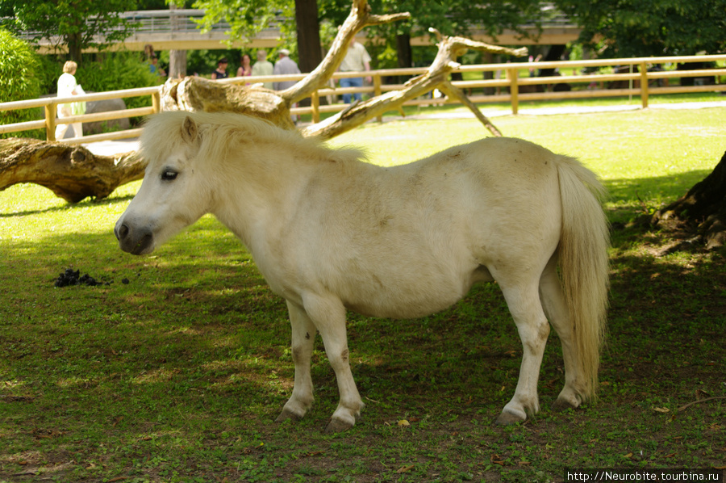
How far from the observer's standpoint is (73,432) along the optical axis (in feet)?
13.5

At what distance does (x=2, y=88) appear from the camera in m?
16.1

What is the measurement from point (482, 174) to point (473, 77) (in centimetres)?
4459

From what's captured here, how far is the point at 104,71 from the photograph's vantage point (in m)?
20.6

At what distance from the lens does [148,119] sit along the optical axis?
4.40 m

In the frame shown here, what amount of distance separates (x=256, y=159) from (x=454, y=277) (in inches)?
58.5

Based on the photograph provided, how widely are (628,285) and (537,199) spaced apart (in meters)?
3.05

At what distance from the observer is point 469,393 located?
464 centimetres

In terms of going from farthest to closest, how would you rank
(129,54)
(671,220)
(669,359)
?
(129,54), (671,220), (669,359)

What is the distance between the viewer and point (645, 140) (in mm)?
14367

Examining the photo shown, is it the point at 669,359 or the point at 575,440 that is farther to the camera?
the point at 669,359

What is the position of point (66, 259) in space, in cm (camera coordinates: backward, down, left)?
(-821, 23, 373)

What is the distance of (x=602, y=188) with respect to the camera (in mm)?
4219

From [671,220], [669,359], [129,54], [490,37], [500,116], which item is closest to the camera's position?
[669,359]

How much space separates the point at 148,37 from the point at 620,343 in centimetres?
3604

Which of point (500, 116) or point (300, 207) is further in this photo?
point (500, 116)

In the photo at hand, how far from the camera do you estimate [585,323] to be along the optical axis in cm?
418

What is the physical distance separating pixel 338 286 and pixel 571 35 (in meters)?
34.6

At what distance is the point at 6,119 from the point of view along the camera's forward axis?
49.0ft

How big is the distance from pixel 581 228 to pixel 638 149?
10.5 metres

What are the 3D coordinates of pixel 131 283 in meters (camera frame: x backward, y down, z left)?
(-7.37, 0.48, 2.62)

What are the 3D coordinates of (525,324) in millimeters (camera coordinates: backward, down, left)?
(-4047, 513, -1008)

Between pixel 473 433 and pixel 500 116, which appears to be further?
pixel 500 116
